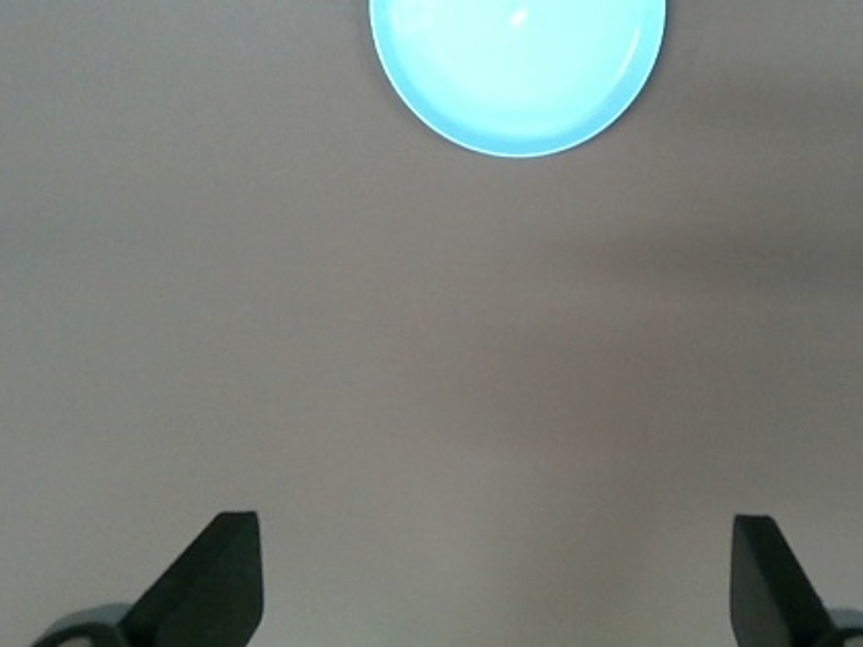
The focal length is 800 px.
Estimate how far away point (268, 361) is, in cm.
58.7
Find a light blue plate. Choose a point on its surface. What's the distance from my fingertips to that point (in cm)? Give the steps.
Where the fingertips would meet: pixel (495, 560), depth ≈ 16.4 cm
Light blue plate: pixel (520, 1), depth ≈ 50.9 cm
Forward = object depth - fingertip depth = 50.9 - 16.4 = 34.5 cm
Right of the fingertips ≈ -0.6 cm
Down from the fingertips ≈ -22.6 cm
Distance = sqrt(forward^2 + right^2 + down^2) = sqrt(34.5^2 + (-0.6)^2 + (-22.6)^2) = 41.2 cm
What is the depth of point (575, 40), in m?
0.52
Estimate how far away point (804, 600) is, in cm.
11.7
